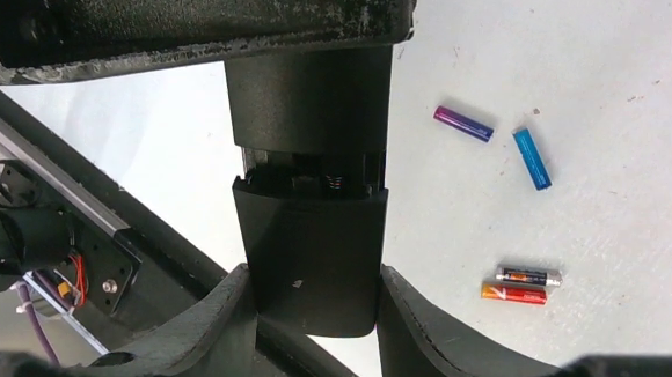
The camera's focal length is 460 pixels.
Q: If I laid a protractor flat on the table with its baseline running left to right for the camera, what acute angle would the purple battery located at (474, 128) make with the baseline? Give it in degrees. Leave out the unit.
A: 27
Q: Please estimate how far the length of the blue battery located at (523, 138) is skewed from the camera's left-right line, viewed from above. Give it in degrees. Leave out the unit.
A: 66
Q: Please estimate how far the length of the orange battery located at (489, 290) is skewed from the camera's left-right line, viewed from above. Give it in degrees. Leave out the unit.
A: 1
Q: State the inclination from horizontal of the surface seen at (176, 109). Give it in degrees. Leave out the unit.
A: 0
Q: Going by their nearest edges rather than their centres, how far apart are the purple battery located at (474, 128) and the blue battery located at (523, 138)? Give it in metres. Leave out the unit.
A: 0.014
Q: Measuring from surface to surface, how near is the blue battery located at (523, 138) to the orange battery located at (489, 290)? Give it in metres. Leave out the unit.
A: 0.069
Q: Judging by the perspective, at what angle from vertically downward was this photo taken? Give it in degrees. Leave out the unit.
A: 19
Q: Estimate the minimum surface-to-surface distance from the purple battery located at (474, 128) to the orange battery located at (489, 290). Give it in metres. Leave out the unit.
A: 0.102
